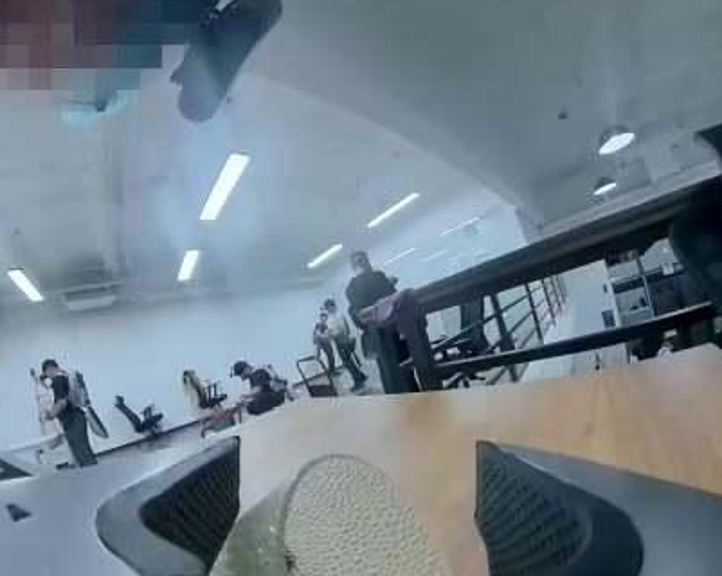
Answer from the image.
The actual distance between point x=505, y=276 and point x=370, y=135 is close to three thousand seven hundred seventy-eight millimetres.
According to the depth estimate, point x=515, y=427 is three hundred forty-three millimetres from the camera.
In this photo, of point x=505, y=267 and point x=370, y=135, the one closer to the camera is point x=505, y=267.
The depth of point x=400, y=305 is eight hundred millimetres.
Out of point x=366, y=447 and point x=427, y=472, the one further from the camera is point x=366, y=447.
